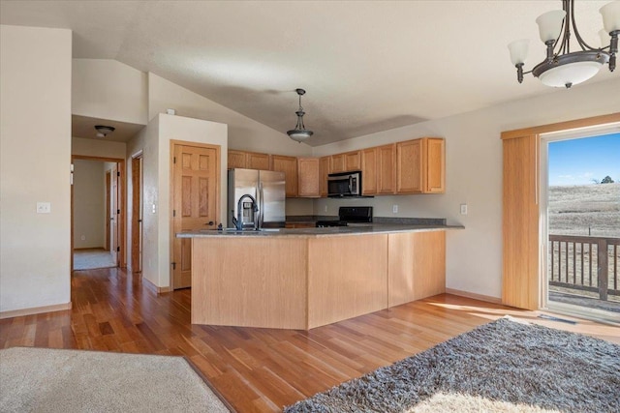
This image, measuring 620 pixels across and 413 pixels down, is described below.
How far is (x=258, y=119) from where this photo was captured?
5930 millimetres

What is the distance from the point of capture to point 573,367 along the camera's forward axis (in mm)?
2299

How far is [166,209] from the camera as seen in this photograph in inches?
177

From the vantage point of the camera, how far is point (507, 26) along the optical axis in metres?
2.68

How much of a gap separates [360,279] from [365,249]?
0.32 meters

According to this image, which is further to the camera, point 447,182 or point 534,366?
point 447,182

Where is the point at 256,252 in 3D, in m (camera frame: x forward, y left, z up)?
(3.13, 0.51, -0.44)

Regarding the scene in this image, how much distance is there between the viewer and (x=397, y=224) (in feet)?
16.0

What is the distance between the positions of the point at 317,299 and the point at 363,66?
2551 mm

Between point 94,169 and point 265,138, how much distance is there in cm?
557

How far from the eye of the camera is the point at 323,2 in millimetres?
2748

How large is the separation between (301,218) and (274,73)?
3.27 meters

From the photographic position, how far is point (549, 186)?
365 cm

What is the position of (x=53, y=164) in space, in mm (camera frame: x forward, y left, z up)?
(3637, 2842, 462)

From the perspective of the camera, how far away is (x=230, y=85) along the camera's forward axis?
15.5ft

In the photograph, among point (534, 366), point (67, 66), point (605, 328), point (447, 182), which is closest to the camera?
point (534, 366)

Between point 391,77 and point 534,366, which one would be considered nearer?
point 534,366

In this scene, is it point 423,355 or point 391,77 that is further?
point 391,77

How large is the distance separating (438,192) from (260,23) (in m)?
3.06

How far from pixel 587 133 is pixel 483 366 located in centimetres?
271

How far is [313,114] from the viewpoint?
205 inches

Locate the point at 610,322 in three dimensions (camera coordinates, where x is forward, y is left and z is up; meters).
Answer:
(3.22, -2.95, -1.14)

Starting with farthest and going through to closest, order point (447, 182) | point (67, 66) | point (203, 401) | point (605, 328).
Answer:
point (447, 182) > point (67, 66) > point (605, 328) > point (203, 401)
